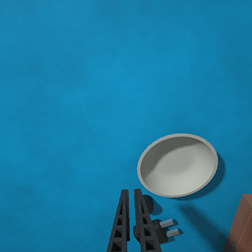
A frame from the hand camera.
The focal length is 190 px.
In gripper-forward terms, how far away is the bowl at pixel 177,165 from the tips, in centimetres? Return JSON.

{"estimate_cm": 5.7}

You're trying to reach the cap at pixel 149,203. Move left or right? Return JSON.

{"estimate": "right"}

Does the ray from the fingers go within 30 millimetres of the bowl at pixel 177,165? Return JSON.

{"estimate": false}

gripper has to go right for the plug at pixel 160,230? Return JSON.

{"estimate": true}

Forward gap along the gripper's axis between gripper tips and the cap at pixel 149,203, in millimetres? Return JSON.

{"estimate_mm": 51}

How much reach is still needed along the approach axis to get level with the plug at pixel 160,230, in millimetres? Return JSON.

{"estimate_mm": 51}

